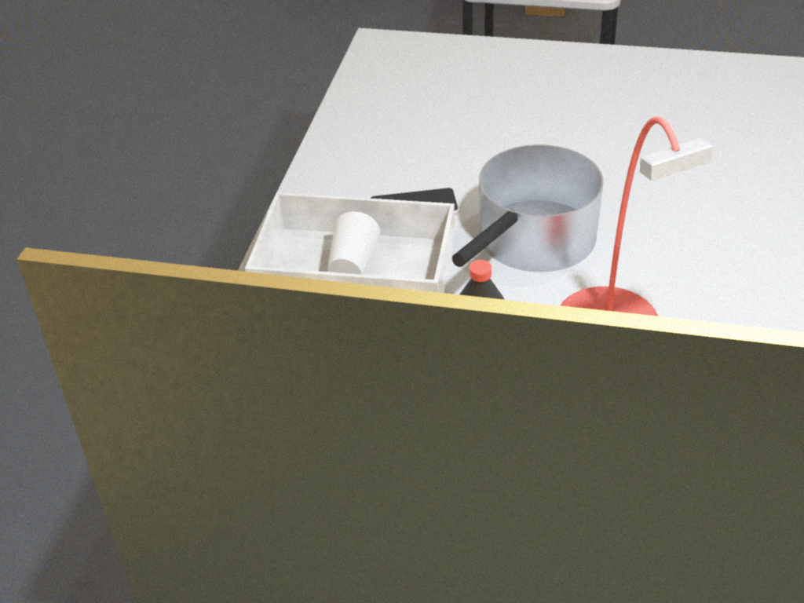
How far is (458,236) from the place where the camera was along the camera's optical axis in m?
1.894

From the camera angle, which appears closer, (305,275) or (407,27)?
(305,275)

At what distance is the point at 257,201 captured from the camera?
10.306 ft

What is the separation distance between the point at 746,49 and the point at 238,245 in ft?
5.984

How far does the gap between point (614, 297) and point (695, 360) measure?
2.169 feet

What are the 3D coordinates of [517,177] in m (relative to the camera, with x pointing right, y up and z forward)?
(0.197, 0.213, 1.920)

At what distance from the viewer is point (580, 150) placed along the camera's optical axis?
6.797 feet

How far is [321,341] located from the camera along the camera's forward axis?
117.1cm

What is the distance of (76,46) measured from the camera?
3859 mm

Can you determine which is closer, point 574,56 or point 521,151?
point 521,151

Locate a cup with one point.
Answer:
(352,243)

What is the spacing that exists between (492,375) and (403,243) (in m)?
0.757

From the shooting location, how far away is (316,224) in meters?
1.908

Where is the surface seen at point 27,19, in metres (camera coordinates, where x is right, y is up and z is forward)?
(-1.342, 1.012, 4.028)

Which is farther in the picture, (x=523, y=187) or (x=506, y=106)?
(x=506, y=106)

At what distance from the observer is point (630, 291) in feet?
5.724

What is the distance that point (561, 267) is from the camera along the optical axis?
181.5 cm

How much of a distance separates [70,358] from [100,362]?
3.7cm
